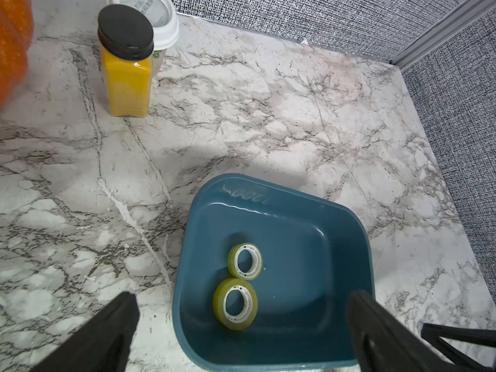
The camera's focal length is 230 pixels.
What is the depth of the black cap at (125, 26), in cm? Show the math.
True size ≈ 4.3 cm
Edge pixels: (125, 5), (125, 59)
Size in the image = 59 − 5 = 54 px
Distance = focal length × true size ÷ size in the image = 230 × 4.3 ÷ 54 = 18.3 cm
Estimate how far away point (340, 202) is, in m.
0.386
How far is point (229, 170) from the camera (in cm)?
30.9
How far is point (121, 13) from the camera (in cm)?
18.4
